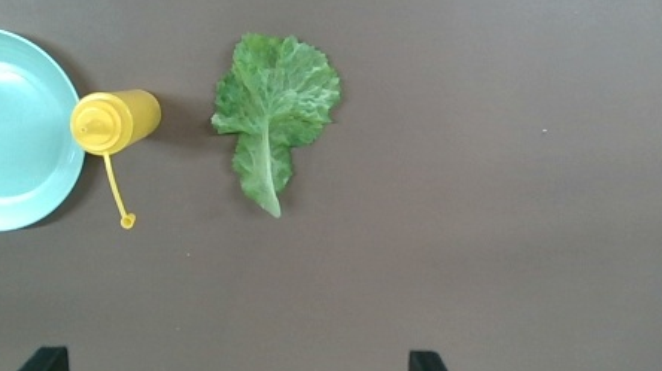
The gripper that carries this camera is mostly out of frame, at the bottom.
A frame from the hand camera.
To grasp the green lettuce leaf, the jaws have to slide right.
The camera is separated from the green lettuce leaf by 55.1 centimeters.
